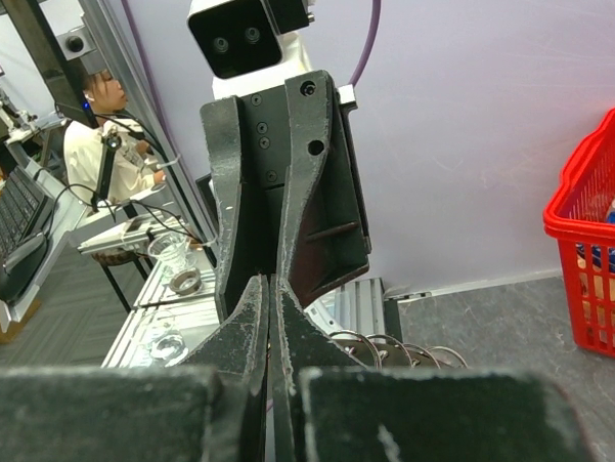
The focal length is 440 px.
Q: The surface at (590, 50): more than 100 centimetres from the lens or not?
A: No
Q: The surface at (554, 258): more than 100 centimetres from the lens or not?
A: No
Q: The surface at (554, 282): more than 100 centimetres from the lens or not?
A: No
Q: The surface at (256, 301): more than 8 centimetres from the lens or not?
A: Yes
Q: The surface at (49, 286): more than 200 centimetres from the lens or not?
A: Yes
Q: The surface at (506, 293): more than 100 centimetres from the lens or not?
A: No
